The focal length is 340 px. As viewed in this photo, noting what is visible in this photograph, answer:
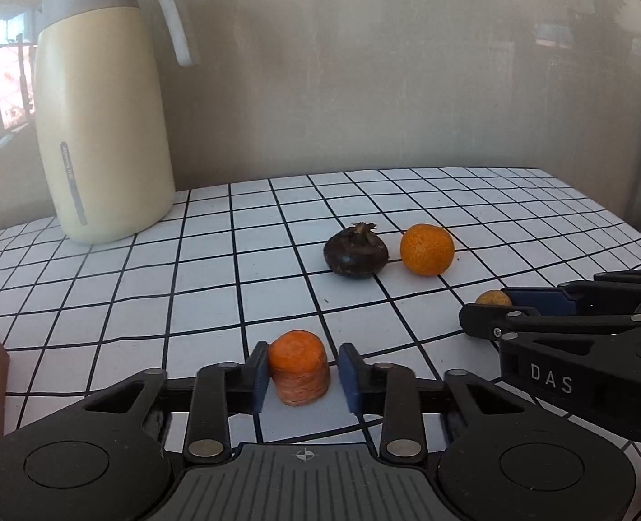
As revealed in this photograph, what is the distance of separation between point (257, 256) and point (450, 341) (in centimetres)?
15.3

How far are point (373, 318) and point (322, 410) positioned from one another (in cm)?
7.2

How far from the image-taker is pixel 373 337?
19.0 cm

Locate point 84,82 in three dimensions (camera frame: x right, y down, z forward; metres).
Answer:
(-0.192, -0.149, 0.199)

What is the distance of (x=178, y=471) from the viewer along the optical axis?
53 mm

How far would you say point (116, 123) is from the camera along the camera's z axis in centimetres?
23.2

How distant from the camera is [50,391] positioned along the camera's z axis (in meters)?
0.139

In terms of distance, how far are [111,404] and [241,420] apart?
0.272ft

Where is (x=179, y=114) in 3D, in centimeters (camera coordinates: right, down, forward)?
(-16.9, -17.9, 35.9)

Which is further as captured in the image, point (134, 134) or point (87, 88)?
point (134, 134)

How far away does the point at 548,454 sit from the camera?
1.94 inches

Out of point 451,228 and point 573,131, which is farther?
point 573,131

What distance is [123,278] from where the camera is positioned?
232 millimetres

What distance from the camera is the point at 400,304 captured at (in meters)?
0.214

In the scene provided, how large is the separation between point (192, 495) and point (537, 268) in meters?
0.295

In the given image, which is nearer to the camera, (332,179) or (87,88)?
(87,88)

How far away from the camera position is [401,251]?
23.5 centimetres

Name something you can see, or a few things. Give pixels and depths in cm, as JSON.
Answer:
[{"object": "tall cream jug", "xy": [102, 128], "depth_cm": 22.5}]
